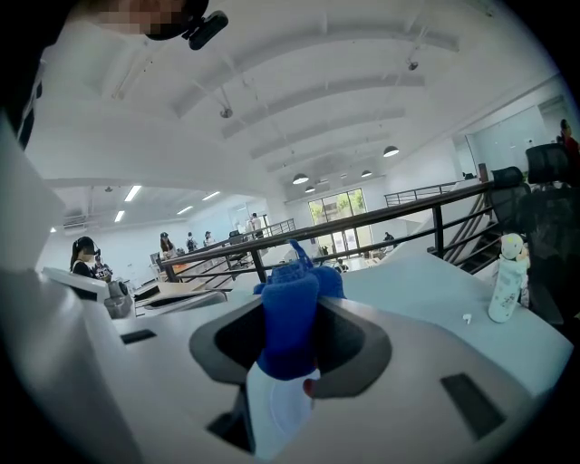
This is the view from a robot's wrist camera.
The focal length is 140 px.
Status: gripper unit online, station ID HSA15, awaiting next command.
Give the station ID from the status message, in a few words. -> Station ID HSA15
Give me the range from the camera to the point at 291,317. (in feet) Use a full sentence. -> Seen from the camera, the point at 291,317 lies at a depth of 0.3 ft.
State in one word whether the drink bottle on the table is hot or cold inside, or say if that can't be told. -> Unknown
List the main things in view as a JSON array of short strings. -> ["blue object in the gripper", "gripper jaws", "white table", "patterned bottle", "dark railing", "black office chairs", "people", "ceiling lights", "windows"]
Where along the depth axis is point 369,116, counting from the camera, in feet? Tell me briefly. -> The camera is separated from point 369,116 by 10.8 ft.
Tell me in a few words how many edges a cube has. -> Twelve edges
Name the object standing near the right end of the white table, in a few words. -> A light-coloured patterned bottle
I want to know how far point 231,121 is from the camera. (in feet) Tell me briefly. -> The depth at point 231,121 is 9.0 ft.
